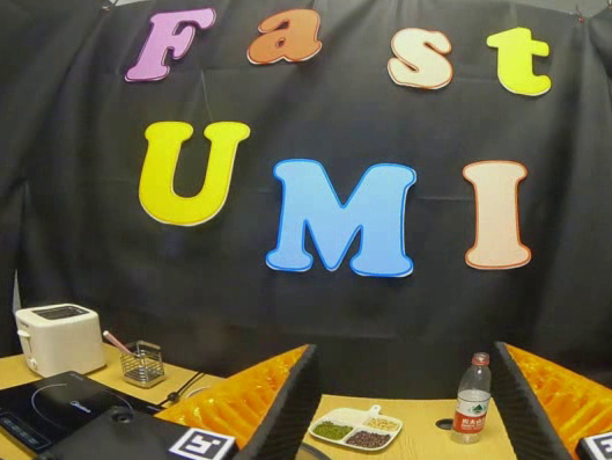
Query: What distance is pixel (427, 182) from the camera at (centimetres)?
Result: Somewhere near 87 centimetres.
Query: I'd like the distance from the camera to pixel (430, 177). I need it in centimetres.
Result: 87 centimetres.
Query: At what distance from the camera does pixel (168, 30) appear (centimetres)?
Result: Approximately 107 centimetres.
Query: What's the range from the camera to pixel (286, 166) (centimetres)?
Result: It's about 94 centimetres away.
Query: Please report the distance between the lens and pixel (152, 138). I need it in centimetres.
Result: I'd say 101 centimetres.
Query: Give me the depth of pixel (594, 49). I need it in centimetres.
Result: Estimated at 75 centimetres.
